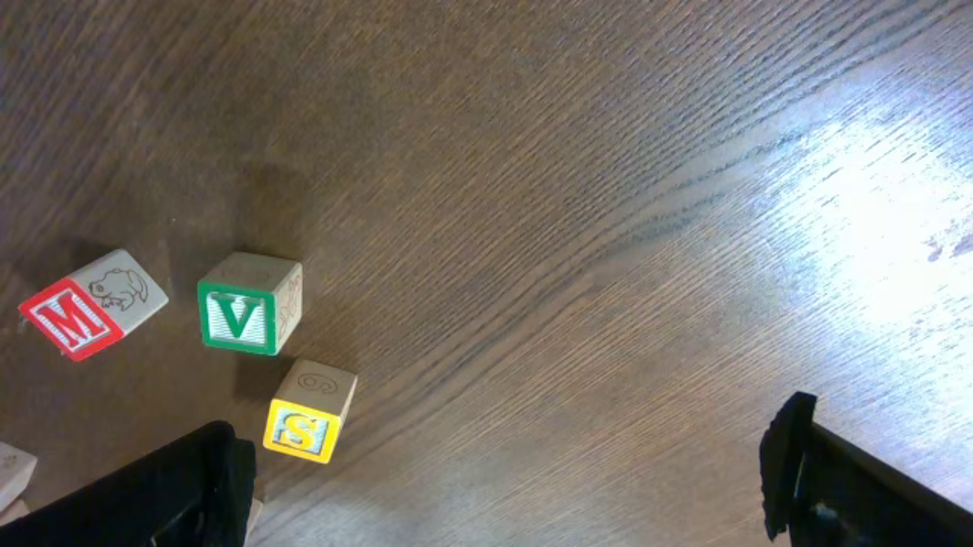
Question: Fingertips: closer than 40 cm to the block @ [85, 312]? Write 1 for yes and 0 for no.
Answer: 1

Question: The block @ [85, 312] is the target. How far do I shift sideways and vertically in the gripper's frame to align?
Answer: 15.7 cm to the left, then 2.3 cm down

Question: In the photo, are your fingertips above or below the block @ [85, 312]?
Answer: below

